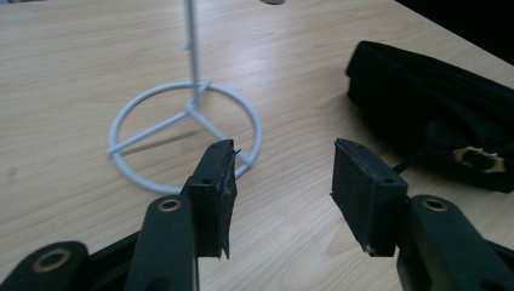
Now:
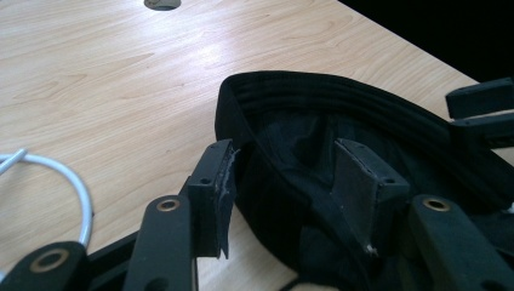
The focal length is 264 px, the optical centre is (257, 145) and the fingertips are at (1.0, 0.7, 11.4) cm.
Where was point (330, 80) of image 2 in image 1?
[419, 59]
